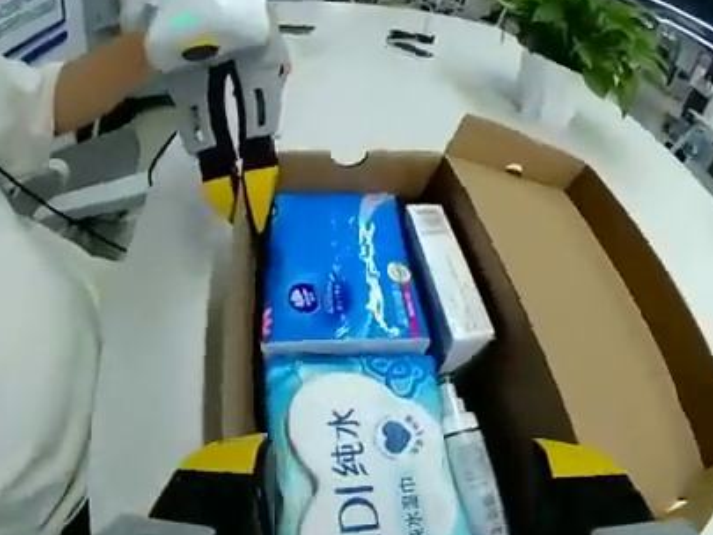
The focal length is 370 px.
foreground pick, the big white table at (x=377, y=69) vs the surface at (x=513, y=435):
The surface at (x=513, y=435)
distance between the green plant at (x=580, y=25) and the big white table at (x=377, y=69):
16 inches
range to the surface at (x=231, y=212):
10 inches
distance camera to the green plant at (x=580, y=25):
17 inches
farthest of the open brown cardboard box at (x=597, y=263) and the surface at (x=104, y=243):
The surface at (x=104, y=243)
